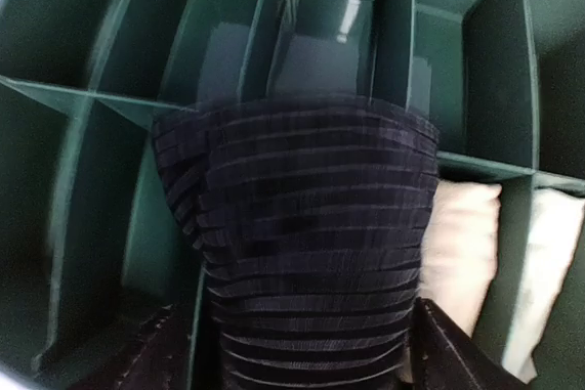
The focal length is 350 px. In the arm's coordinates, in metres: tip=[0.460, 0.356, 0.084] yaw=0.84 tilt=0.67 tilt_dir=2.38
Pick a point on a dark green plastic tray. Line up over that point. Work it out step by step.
Dark green plastic tray: at (144, 8)
Spot straight below the gripper: (295, 324)
Offset right in the image ≈ -0.069 m
Offset up in the image ≈ 0.126 m
Image right, in the arm's axes = (cos(yaw), sin(yaw)) = (cos(0.84), sin(0.84)) = (0.667, 0.745)
Image up, in the arm's axes = (-sin(yaw), cos(yaw)) = (-0.745, 0.667)
Move = offset right × image right + offset up × image up = -0.069 × (0.667, 0.745) + 0.126 × (-0.745, 0.667) = (-0.140, 0.033) m
New position = tip + move = (0.460, 0.356) + (-0.140, 0.033) = (0.320, 0.389) m
Distance to move = √((-0.140)² + 0.033²) = 0.144 m
Already lined up (within 0.02 m)? 0.144 ≥ 0.02, so no
